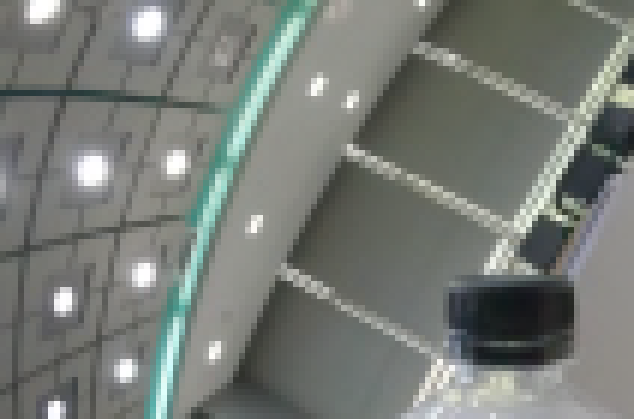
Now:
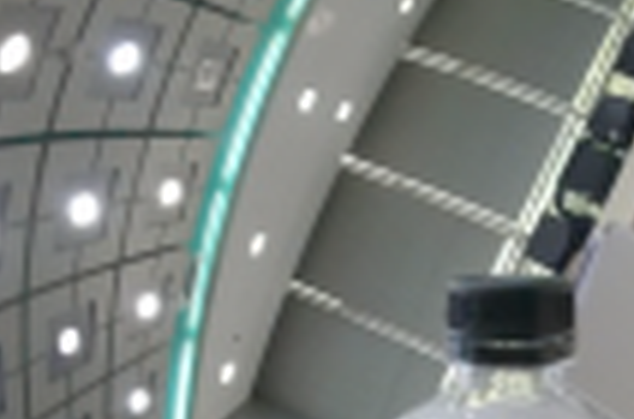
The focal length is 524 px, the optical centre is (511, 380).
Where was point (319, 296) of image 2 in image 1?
[312, 284]
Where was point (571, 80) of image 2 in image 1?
[577, 87]
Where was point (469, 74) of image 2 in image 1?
[477, 74]
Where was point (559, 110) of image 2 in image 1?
[563, 116]
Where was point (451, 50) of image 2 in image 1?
[462, 50]
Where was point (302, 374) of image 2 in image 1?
[288, 359]
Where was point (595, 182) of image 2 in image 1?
[592, 188]
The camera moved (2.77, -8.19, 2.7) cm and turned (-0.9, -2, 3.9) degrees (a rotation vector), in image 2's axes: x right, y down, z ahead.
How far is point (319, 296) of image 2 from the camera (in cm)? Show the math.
Same point in image 1: (312, 284)
Lens distortion: too large to triangulate
Depth ≈ 510.8 cm
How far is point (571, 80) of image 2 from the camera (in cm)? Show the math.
Same point in image 1: (577, 87)
Lens distortion: too large to triangulate
Depth ≈ 473.6 cm
